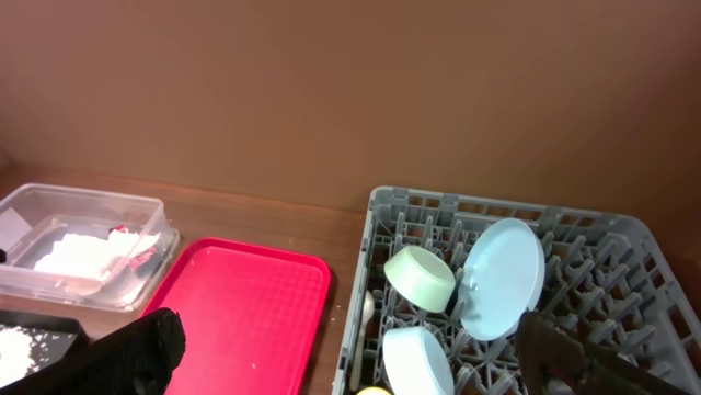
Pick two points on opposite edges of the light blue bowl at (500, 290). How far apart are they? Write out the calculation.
True size ≈ 18.4 cm
Opposite edges: (487, 341), (517, 219)
Apparent size = √((517 − 487)² + (341 − 219)²) = 126 px
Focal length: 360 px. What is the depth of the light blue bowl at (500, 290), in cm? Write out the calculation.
Depth = focal length × true size ÷ apparent size = 360 × 18.4 ÷ 126 = 52.6 cm
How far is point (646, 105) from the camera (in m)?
0.502
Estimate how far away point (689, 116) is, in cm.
50.2
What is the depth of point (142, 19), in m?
0.558
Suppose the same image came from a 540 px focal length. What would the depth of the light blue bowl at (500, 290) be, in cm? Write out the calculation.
Depth = focal length × true size ÷ apparent size = 540 × 18.4 ÷ 126 = 78.9 cm
